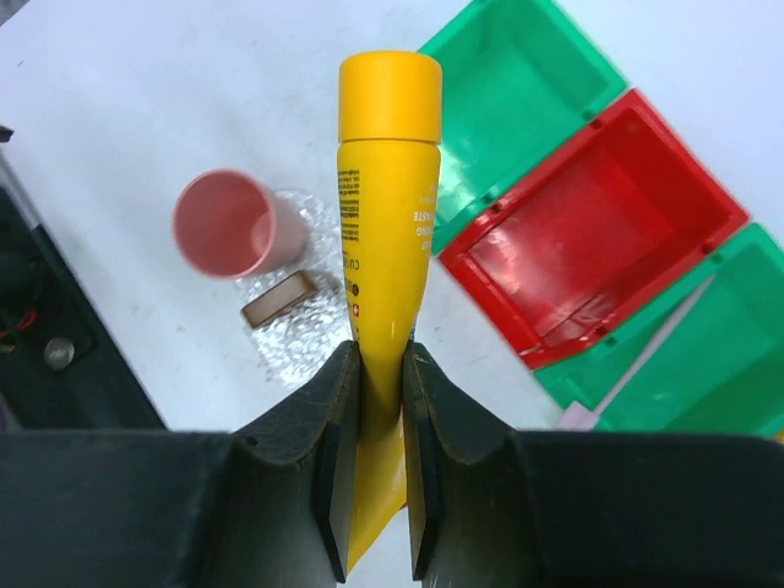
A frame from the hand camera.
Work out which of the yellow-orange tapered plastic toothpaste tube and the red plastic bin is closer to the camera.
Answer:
the yellow-orange tapered plastic toothpaste tube
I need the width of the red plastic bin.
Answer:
4.7 in
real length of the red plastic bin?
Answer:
7.0 in
